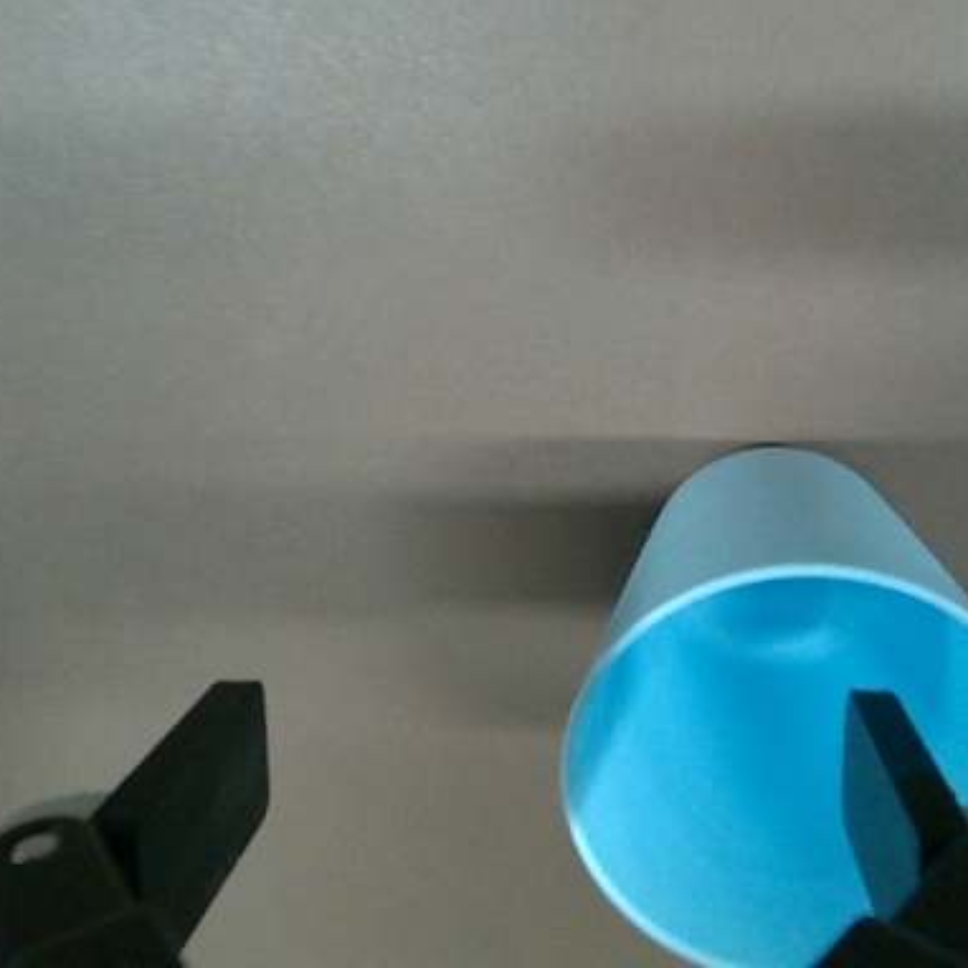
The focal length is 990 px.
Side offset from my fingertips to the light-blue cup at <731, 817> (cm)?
Just about 3.1 cm to the right.
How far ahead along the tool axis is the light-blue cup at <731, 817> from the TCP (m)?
Looks like 0.017 m.
